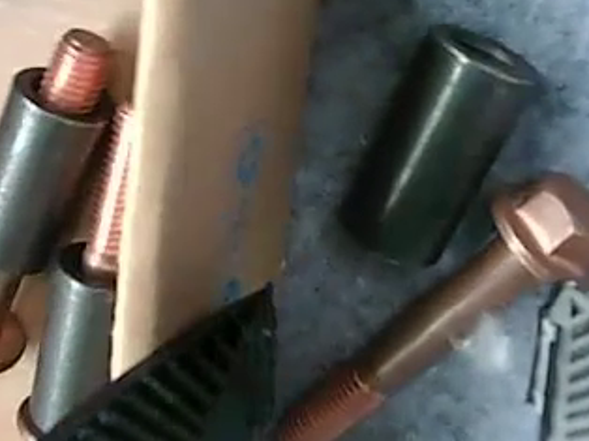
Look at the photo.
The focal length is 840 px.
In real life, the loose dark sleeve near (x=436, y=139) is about 3.7 centimetres long.
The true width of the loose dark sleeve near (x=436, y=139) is 1.8 centimetres.
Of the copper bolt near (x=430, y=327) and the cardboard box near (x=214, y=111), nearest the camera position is the cardboard box.
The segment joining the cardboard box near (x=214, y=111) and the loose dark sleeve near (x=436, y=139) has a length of 3.6 centimetres.
